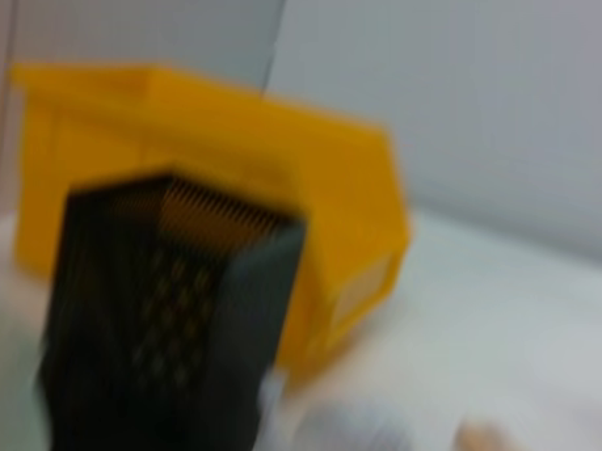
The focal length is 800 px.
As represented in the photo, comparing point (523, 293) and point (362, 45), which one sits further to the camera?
point (362, 45)

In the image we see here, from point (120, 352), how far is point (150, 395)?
1.9cm

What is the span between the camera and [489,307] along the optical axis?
0.602m

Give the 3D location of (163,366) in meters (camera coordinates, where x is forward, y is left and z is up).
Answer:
(0.282, 0.049, -0.050)

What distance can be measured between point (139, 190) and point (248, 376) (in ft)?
0.293

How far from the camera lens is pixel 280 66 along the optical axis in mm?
885

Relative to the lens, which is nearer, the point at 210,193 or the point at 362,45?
the point at 210,193

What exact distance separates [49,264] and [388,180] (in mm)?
213

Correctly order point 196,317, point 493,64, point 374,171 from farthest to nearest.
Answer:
point 493,64, point 374,171, point 196,317

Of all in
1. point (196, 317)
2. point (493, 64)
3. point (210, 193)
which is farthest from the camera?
point (493, 64)

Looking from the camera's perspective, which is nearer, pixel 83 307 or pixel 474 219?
pixel 83 307

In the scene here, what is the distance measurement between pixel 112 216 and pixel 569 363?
1.192 feet

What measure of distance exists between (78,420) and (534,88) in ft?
2.028

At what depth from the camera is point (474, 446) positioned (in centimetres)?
39.0

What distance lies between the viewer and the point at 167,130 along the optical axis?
1.345ft

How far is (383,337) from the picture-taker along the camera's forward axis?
51.0 cm

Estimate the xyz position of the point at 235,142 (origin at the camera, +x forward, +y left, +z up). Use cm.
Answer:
(39.2, 3.2, 4.1)

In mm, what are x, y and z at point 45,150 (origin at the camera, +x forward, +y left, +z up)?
(450, 146, 43)

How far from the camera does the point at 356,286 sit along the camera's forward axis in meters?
0.438

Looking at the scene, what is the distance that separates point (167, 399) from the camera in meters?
0.284

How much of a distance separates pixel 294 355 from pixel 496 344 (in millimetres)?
189

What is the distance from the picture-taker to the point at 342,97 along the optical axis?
2.839 ft

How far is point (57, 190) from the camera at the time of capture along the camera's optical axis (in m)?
0.453
